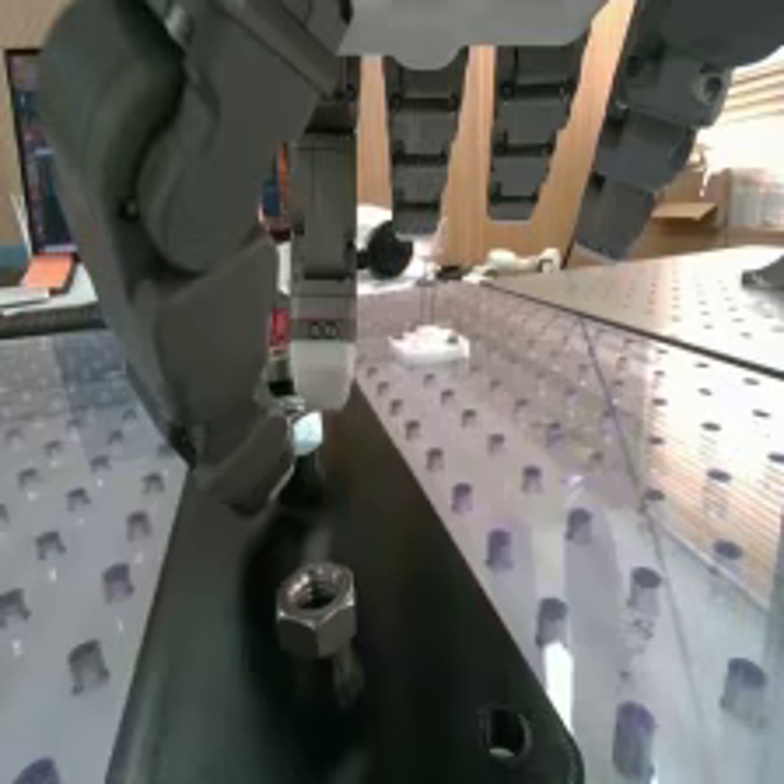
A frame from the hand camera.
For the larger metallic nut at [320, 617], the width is 1.2 centimeters.
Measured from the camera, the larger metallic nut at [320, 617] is 7.5 centimeters away.
